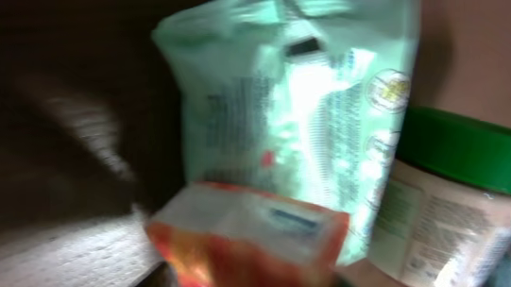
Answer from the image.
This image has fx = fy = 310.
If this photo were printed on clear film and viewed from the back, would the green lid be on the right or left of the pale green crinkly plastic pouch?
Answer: left
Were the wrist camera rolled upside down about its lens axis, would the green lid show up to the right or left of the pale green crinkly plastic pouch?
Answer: left
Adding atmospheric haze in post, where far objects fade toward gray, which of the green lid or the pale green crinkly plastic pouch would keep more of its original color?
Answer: the pale green crinkly plastic pouch
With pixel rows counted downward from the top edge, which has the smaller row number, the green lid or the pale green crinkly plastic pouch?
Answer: the pale green crinkly plastic pouch
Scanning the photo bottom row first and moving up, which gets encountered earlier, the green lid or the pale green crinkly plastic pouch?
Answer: the green lid
